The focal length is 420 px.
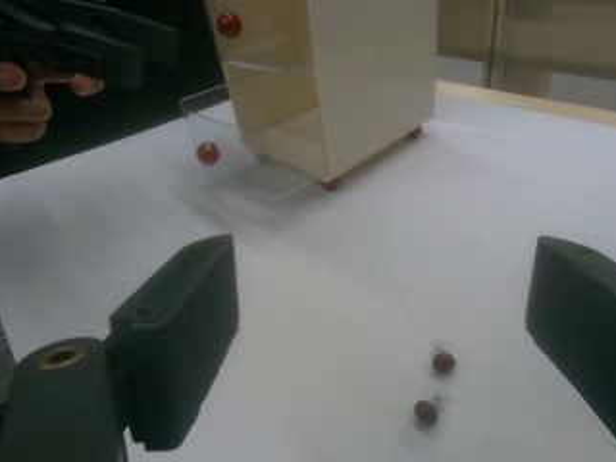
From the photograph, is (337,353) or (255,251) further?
(255,251)

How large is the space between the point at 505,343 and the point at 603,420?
148 mm

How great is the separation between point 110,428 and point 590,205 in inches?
13.20

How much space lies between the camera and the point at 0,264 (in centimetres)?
34.4

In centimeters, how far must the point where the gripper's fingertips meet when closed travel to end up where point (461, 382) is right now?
12.3

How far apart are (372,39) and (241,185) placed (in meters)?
0.153

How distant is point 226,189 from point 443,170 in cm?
19.8

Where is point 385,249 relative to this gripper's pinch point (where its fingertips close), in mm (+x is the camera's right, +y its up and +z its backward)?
(36, -6, -176)

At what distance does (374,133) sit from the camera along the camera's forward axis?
1.179ft

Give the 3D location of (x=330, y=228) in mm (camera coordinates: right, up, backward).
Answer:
(18, 2, -317)

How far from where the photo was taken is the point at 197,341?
7.7cm

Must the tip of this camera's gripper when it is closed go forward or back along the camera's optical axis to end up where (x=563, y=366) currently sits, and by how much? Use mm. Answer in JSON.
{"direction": "back", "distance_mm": 28}

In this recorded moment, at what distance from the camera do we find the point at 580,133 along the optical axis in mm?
379

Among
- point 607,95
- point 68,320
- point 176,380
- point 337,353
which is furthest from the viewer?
point 607,95

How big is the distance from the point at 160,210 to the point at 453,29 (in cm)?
144.6

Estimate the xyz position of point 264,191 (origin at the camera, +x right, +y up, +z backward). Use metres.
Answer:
(-0.033, 0.031, -0.330)

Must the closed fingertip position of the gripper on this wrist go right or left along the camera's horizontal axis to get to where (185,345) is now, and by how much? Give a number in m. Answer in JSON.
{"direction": "left", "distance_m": 0.039}

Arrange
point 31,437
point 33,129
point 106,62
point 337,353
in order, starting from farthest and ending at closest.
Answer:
point 33,129, point 106,62, point 337,353, point 31,437

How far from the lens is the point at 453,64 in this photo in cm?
152.8

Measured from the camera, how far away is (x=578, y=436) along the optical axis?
0.167 m

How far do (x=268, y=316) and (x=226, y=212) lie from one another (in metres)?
0.132

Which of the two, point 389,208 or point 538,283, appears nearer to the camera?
point 538,283

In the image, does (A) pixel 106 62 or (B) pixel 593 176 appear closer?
(A) pixel 106 62

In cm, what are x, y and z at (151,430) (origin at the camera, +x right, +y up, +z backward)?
(-2.6, -3.3, -7.1)

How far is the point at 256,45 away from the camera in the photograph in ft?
1.016

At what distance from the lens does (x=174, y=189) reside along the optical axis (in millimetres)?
406

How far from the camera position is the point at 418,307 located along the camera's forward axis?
0.241 m
